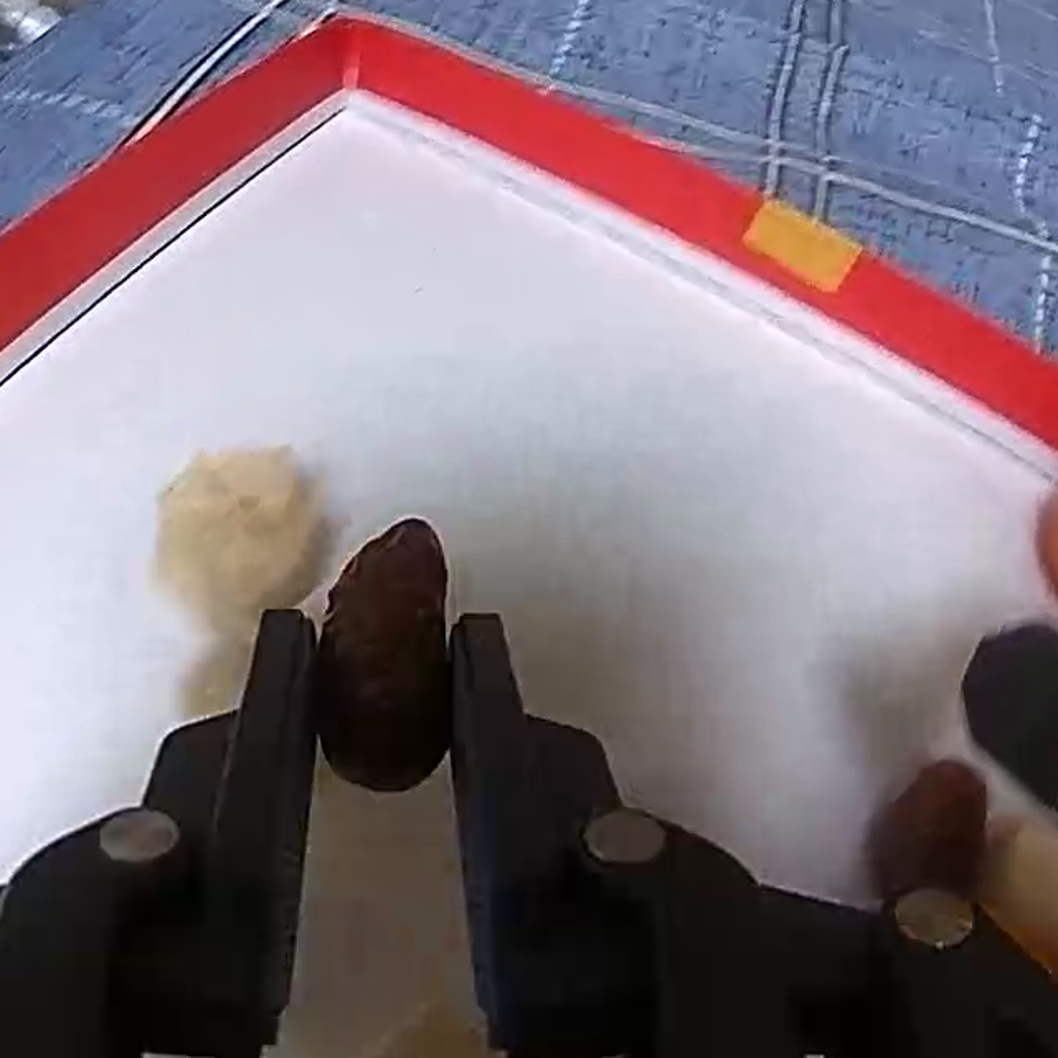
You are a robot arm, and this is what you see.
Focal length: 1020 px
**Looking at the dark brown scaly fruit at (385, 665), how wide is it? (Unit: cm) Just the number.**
1.5

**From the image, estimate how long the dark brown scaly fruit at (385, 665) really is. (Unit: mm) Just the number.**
32

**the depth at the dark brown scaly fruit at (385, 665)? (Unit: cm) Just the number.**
11.1

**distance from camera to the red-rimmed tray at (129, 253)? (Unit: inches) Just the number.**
8.2

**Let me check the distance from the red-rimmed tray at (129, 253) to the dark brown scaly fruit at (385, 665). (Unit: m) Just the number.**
0.126

